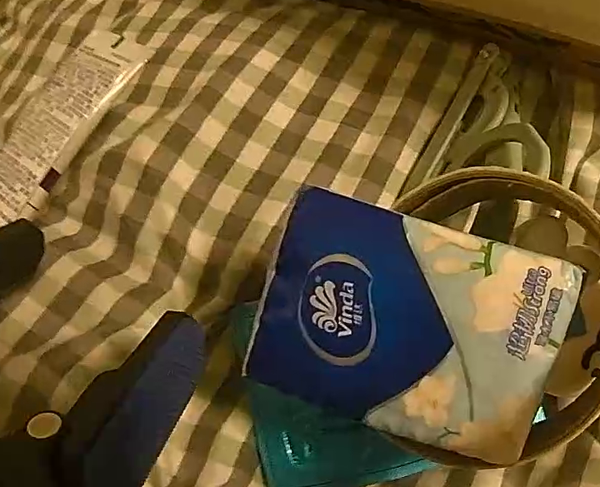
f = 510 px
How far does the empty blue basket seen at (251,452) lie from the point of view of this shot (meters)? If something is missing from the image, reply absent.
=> absent
